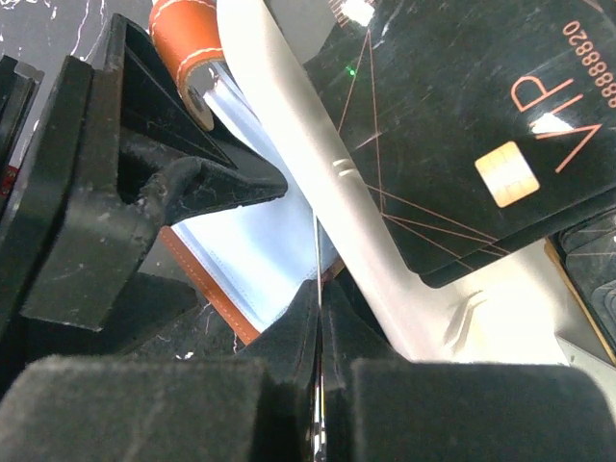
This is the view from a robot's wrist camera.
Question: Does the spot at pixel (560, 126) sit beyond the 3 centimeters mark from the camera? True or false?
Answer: true

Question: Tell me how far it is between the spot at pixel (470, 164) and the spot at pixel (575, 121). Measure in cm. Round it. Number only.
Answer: 2

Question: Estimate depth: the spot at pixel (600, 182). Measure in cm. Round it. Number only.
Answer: 7

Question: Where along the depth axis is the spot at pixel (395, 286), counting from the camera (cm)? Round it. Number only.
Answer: 10

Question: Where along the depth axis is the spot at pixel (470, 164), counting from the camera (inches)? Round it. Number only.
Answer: 3

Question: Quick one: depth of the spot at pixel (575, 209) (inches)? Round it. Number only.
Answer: 3

